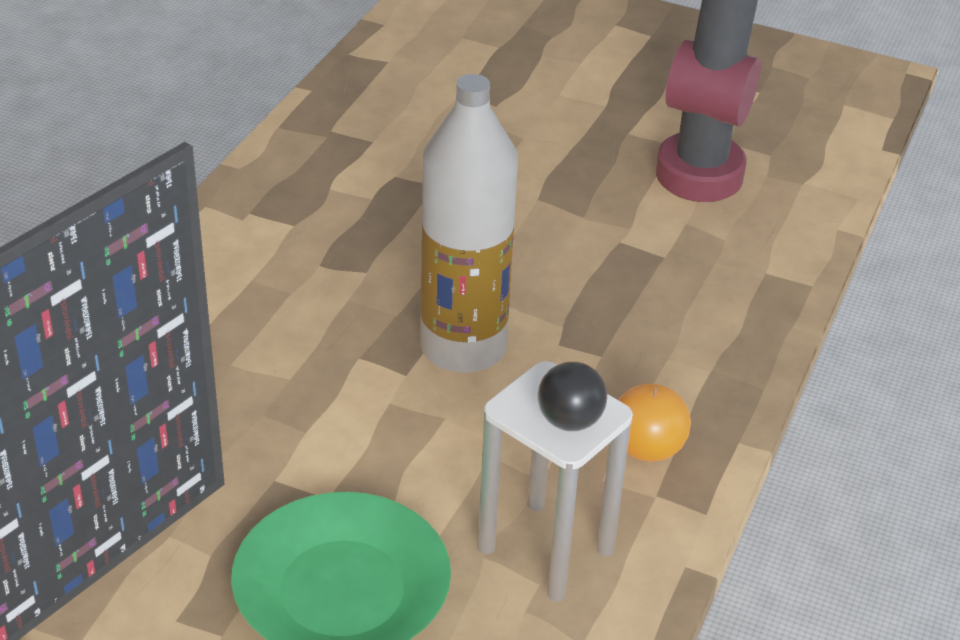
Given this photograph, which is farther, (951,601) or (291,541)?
(951,601)

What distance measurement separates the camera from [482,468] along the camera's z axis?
1418mm

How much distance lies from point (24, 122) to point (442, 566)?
1896 millimetres

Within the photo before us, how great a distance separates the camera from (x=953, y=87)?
3.260m

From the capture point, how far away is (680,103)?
1.834 metres

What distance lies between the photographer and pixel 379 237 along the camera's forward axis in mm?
1822

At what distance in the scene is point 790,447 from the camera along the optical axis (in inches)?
98.02

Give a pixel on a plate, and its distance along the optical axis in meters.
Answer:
(341,570), 1.458 meters

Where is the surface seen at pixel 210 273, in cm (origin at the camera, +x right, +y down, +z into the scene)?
(-28.5, -4.9, 176.6)

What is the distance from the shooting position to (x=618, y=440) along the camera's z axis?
1392mm

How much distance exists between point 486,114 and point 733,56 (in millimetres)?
410

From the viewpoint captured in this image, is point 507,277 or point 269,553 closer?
point 269,553

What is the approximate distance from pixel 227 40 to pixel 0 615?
2.220m

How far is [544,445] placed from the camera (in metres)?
1.347

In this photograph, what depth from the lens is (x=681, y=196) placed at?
6.199 feet

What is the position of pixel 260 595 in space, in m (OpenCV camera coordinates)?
(-0.187, 0.235, 1.423)

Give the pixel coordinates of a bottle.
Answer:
(467,233)

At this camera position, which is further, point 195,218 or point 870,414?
point 870,414

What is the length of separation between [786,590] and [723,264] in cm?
65.7
